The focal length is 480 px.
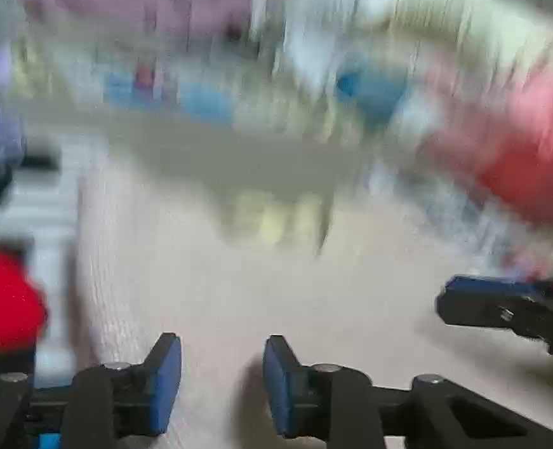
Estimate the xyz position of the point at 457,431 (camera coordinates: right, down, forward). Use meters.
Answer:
(0.033, 0.036, 0.073)

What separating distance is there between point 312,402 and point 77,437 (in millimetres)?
54

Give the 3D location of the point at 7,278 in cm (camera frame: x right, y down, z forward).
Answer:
(-15.4, 3.1, 24.0)

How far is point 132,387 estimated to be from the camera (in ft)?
0.334

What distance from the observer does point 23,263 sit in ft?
0.845

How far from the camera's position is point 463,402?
86mm

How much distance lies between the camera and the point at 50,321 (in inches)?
8.90

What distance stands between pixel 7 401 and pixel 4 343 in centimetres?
14.8

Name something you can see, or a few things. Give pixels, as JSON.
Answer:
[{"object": "pale pink garment", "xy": [223, 284]}]

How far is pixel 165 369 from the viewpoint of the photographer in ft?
0.381

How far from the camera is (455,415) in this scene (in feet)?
0.281

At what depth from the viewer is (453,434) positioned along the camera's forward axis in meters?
0.073

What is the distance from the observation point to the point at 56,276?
261 millimetres
